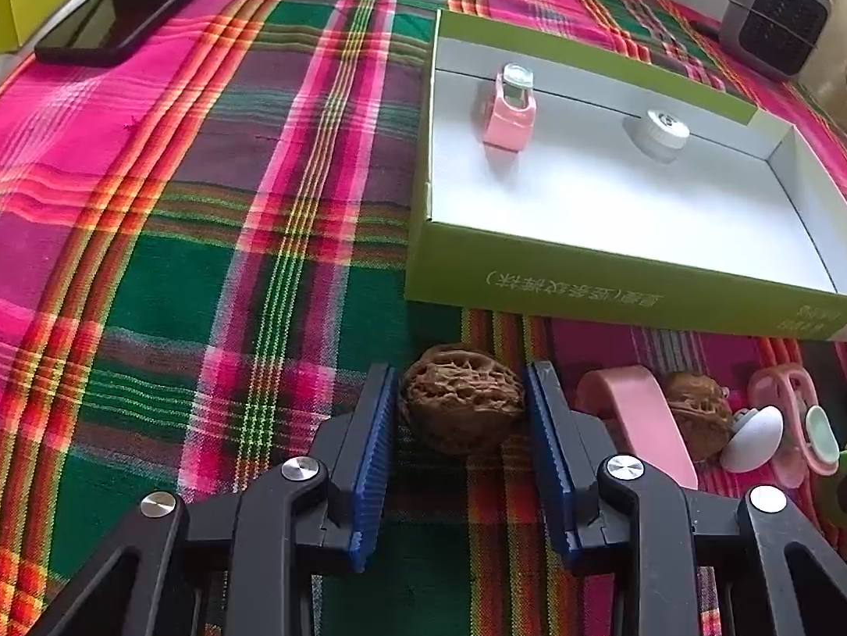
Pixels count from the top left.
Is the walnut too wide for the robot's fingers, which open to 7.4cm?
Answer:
no
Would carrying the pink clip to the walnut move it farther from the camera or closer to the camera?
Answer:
closer
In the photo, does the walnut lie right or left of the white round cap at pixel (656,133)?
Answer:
left
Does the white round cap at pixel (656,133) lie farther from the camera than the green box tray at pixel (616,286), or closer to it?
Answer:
farther
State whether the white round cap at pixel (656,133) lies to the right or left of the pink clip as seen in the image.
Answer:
right
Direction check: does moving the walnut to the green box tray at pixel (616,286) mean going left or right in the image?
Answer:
right
